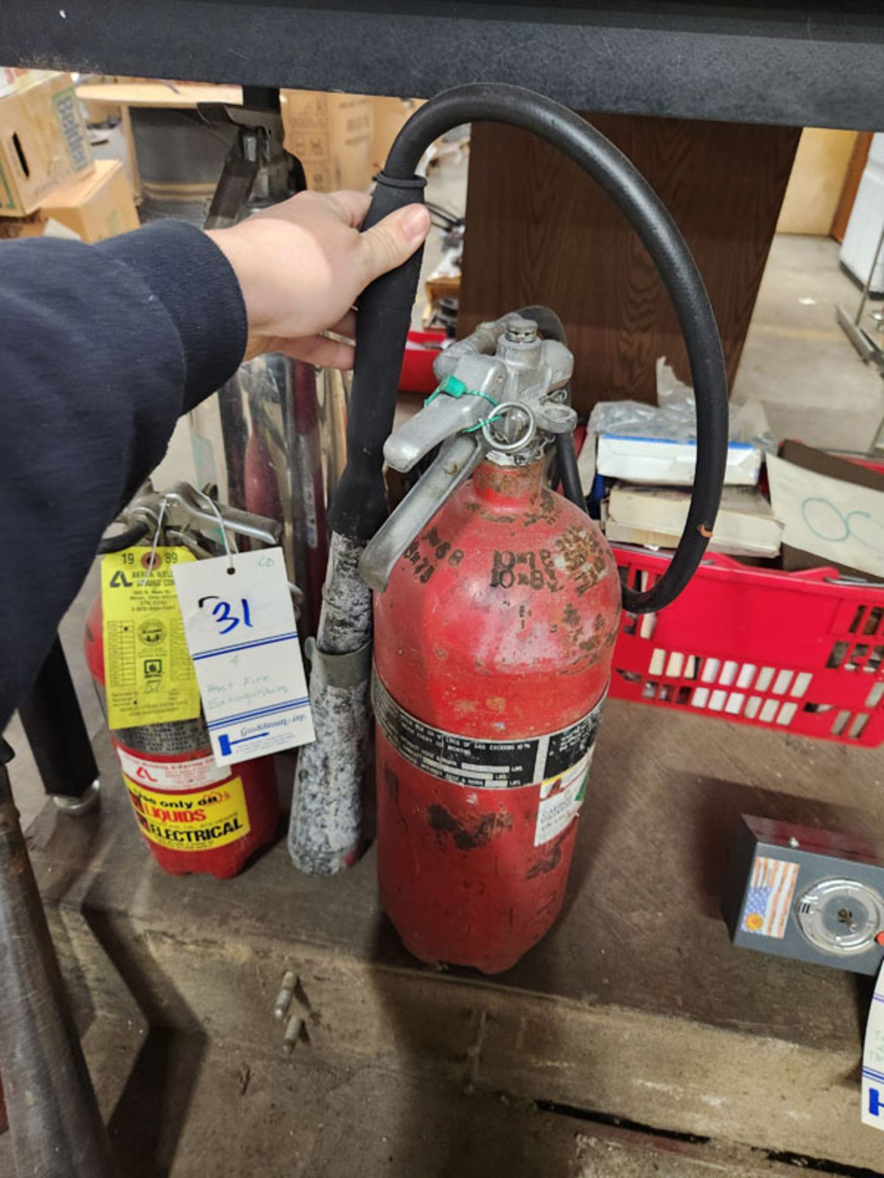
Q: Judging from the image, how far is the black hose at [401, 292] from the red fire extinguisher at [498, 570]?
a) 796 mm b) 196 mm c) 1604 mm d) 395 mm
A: b
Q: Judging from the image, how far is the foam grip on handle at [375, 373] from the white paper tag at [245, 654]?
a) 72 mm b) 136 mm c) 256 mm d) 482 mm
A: c
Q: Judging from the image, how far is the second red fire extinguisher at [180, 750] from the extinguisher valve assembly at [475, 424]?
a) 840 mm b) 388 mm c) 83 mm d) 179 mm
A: b
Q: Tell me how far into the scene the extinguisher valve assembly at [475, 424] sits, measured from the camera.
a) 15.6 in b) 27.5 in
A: b
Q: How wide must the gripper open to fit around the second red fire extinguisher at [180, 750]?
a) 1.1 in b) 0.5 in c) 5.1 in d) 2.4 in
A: c
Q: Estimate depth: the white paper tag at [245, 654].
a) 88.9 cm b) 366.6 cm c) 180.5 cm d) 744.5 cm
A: a
